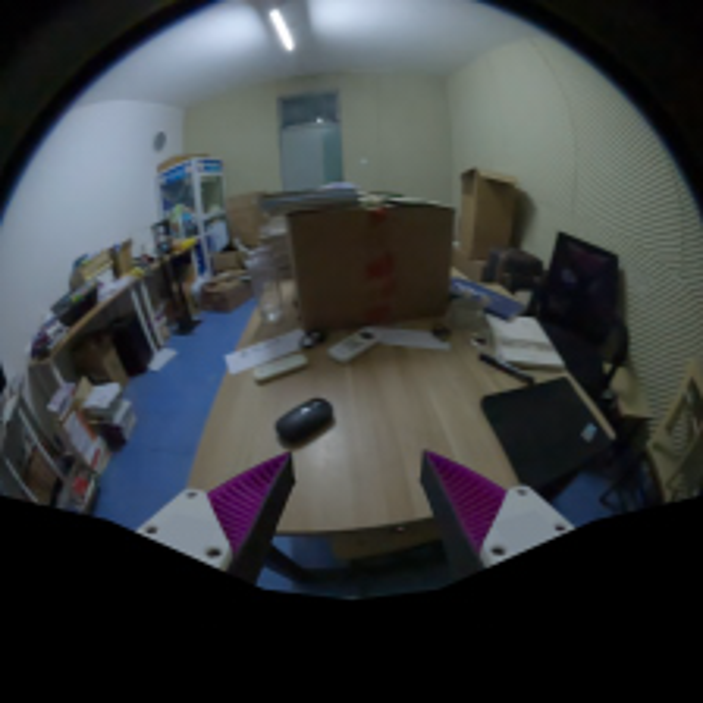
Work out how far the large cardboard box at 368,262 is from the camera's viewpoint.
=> 619 millimeters.
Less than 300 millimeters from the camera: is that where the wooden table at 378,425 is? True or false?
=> False.
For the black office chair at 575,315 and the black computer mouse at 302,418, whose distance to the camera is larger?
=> The black office chair.
